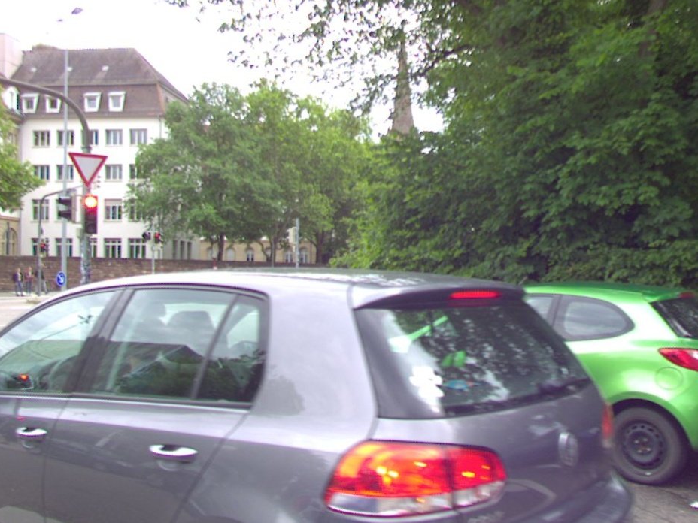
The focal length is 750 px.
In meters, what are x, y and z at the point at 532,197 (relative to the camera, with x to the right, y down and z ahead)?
(2.43, -0.83, 9.88)

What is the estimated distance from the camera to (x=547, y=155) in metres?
11.5

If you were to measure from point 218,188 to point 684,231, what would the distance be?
169 feet

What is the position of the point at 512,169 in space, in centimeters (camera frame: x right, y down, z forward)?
(214, -117, 978)

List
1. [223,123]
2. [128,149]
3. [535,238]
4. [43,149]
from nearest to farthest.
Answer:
[535,238] < [223,123] < [128,149] < [43,149]

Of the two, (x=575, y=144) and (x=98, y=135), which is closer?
(x=575, y=144)

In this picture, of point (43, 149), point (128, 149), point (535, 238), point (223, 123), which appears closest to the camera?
point (535, 238)

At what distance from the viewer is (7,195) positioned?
1675 inches

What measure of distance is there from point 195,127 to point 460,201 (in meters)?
53.6

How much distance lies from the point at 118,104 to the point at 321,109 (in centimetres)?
2003

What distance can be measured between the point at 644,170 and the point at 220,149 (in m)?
61.5

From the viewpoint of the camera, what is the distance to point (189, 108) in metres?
62.9

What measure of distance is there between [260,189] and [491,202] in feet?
160

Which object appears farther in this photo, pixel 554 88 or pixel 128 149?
pixel 128 149

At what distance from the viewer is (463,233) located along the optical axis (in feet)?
44.5

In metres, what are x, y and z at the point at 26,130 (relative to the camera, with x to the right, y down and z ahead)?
(-29.56, -11.71, 69.20)

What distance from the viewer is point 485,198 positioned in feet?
36.4

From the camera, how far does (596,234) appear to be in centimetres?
968

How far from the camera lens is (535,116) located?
10091 millimetres

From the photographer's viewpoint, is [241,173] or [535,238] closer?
[535,238]

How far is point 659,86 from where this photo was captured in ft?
31.0

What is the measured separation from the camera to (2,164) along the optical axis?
140 feet

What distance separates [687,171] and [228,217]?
52144 millimetres
